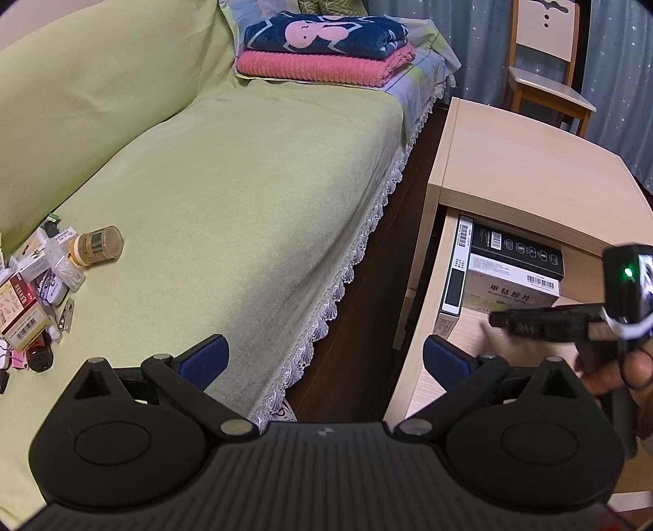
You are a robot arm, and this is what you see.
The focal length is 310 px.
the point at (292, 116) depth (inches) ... 22.8
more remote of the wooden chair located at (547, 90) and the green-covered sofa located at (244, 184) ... wooden chair
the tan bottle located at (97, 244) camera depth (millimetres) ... 317
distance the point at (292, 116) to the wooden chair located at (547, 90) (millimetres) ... 1076
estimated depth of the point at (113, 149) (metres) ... 0.583
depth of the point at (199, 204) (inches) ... 16.1
